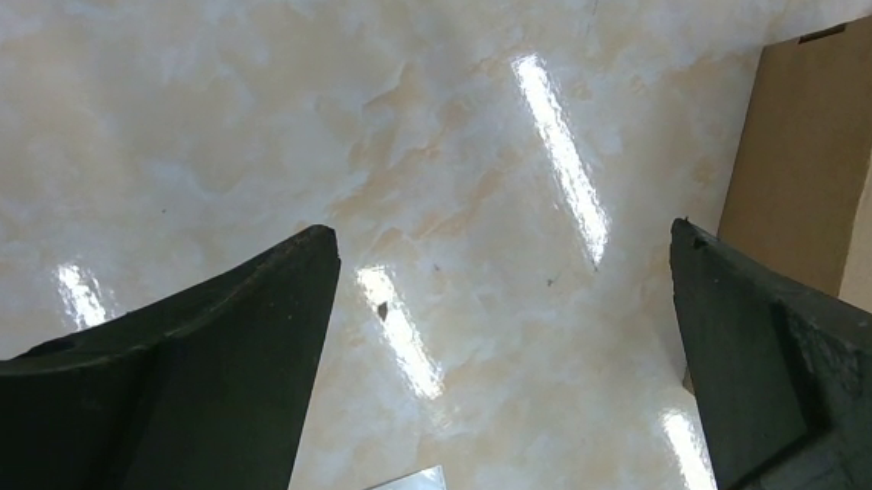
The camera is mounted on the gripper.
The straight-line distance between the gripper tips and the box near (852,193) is 149 mm.
